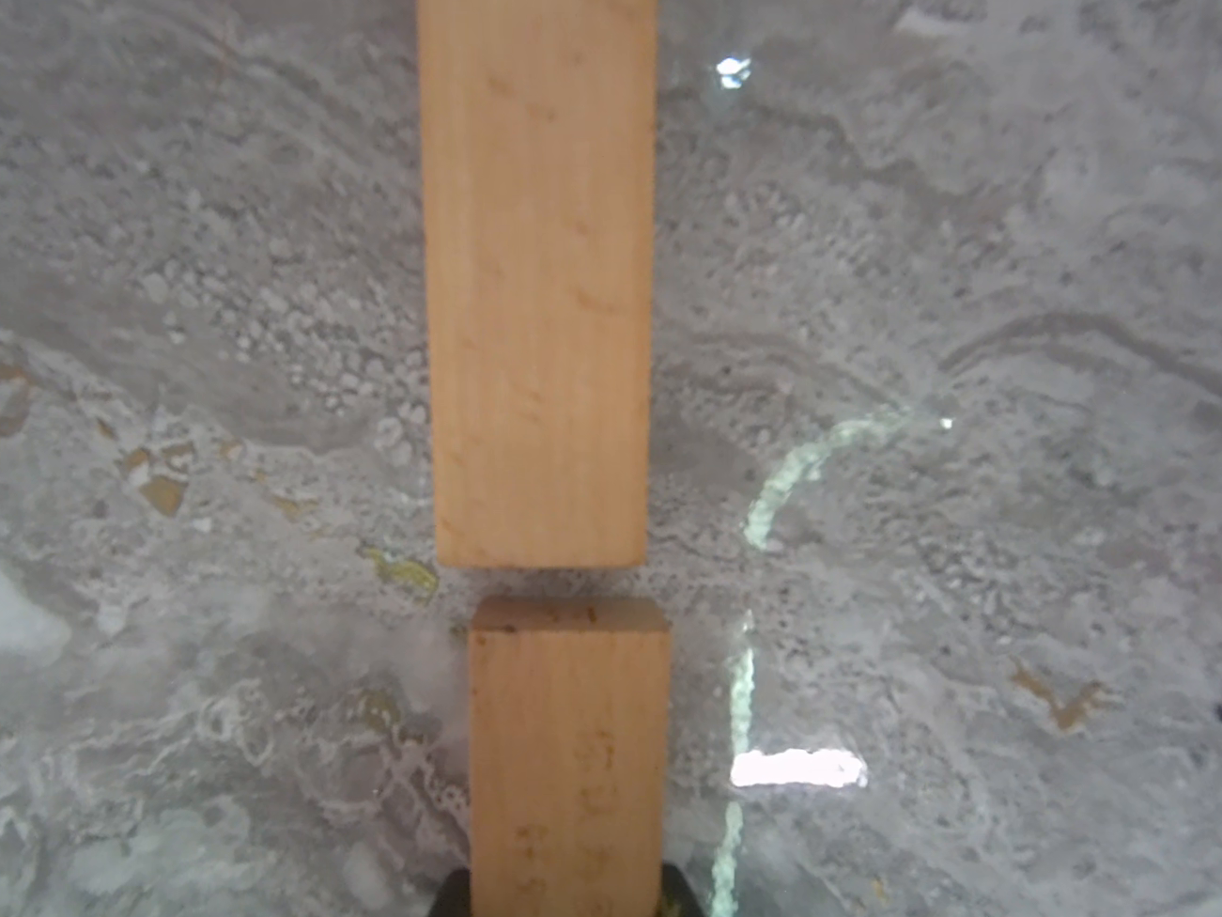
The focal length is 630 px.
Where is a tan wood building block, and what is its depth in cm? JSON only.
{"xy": [568, 662], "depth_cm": 7.5}
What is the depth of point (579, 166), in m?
0.066
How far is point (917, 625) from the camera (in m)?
0.090
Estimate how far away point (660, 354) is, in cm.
8.3
